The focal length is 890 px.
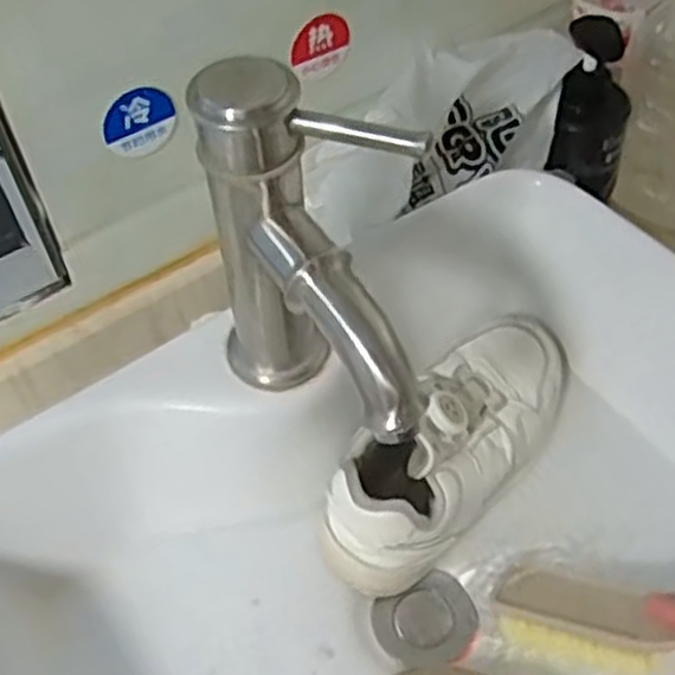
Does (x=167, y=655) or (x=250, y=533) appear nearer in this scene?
(x=167, y=655)

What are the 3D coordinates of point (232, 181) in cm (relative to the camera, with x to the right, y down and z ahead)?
(-4.7, -6.9, 39.3)

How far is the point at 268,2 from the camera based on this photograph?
1.880 feet

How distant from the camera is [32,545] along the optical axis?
20.33 inches

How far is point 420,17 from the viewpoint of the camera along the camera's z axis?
0.670m

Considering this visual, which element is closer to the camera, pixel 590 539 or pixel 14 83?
pixel 14 83

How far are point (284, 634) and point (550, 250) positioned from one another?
11.85 inches

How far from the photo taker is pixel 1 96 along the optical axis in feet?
1.637

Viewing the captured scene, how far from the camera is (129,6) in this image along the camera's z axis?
521 millimetres

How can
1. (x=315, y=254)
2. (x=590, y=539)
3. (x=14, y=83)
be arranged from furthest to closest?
(x=590, y=539) > (x=14, y=83) > (x=315, y=254)

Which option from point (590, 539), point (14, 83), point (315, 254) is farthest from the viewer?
point (590, 539)

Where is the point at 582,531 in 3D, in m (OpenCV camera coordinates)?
(0.151, 0.120, 0.559)

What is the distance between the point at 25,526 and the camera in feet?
1.677

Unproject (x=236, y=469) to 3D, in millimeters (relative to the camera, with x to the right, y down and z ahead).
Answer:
(-63, 81, 552)

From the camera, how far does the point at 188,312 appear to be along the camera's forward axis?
68.6 centimetres

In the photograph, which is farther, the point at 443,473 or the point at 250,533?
the point at 250,533

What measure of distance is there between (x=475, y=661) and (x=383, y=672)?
5.3cm

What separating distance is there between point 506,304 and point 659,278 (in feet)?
0.363

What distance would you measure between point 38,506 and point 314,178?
10.79 inches

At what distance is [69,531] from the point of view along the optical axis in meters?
0.527

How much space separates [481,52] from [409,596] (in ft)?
1.318

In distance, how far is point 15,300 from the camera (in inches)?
23.92

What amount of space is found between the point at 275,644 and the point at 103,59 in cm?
36.0
